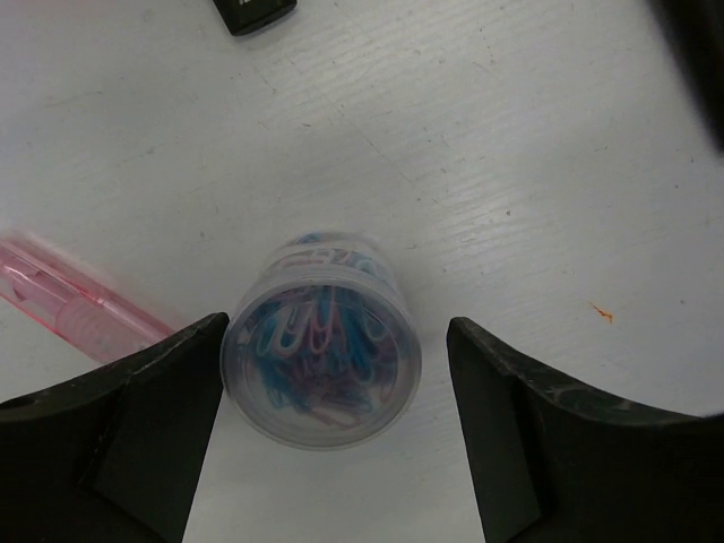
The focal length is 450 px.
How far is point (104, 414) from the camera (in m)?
0.08
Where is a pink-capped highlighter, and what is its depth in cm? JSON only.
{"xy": [106, 327], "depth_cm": 16.8}
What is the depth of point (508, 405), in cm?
9.0
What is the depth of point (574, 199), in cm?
16.9
